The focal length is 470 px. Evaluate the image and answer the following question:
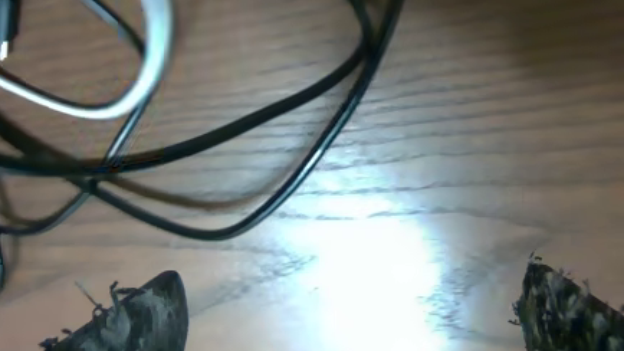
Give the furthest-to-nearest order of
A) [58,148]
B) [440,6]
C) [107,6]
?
[58,148] → [107,6] → [440,6]

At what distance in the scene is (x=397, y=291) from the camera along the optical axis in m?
0.181

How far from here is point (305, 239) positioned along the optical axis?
18.0 cm

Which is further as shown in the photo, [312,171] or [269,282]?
[269,282]

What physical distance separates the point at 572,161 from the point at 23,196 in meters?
0.211

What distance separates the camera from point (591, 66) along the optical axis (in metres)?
0.137

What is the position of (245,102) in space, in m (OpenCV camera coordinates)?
(-0.023, -0.026, 0.165)

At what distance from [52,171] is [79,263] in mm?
43

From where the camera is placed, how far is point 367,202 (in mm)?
169

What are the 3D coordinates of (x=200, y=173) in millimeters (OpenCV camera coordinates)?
(-41, -1, 178)

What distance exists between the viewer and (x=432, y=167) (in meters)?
0.160

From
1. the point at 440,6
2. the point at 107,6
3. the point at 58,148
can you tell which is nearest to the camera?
the point at 440,6

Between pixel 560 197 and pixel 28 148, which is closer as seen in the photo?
pixel 560 197

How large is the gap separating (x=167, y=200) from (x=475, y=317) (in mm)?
127

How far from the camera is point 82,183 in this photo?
0.623 feet

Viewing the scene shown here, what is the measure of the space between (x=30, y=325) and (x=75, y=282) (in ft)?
0.125

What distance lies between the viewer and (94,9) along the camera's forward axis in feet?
0.534

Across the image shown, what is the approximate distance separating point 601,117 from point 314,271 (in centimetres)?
11.6

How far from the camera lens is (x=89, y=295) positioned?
0.696 ft

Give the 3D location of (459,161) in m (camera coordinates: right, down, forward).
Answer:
(0.051, -0.005, 0.157)

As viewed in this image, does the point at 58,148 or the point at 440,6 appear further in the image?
the point at 58,148

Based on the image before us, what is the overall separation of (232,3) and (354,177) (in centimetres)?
7.2

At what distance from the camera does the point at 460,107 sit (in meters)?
0.150
